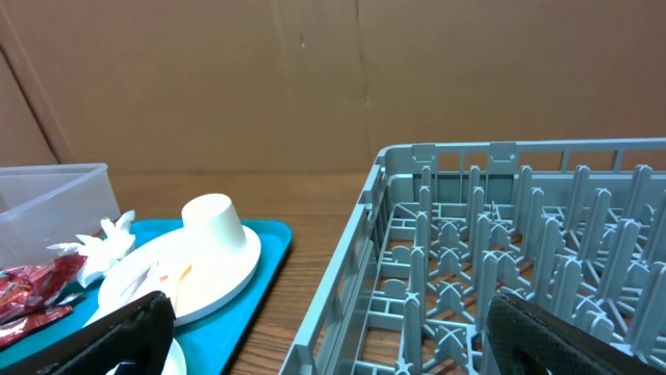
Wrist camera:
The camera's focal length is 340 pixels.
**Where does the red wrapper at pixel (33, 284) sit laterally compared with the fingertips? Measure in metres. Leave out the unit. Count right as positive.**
-0.334

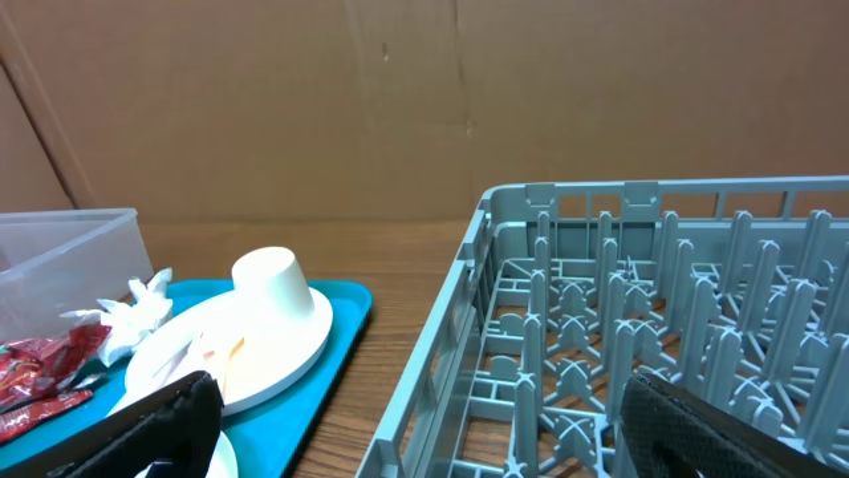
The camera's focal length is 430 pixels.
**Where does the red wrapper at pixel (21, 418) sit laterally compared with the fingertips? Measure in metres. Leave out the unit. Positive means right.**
-0.334

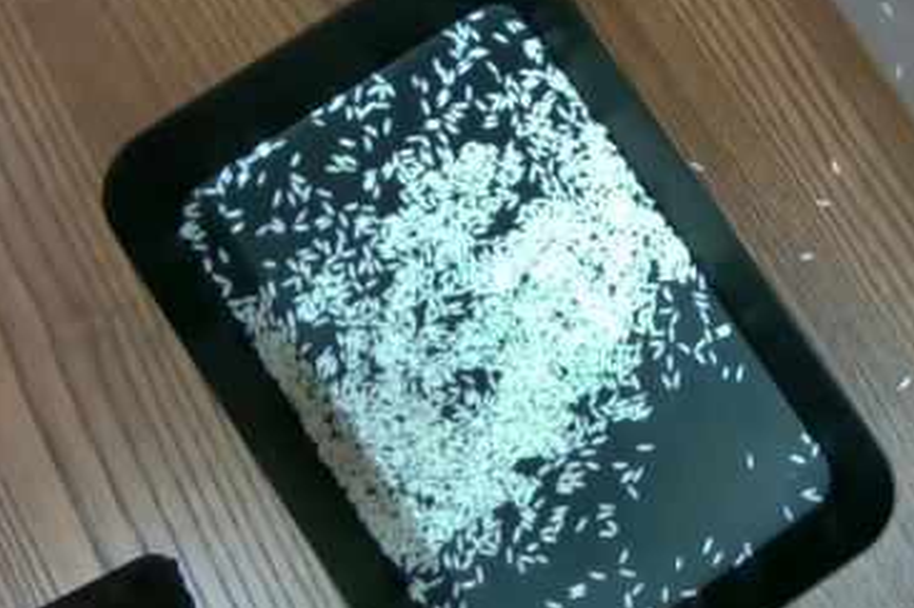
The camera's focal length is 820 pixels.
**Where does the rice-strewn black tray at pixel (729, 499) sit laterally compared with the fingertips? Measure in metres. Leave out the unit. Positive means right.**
+0.060

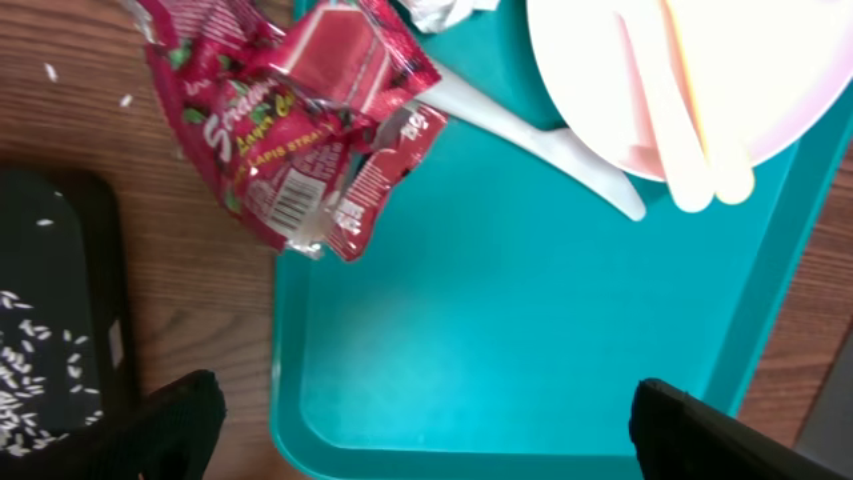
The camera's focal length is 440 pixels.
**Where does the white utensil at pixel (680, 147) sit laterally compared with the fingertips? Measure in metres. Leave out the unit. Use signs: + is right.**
+0.125

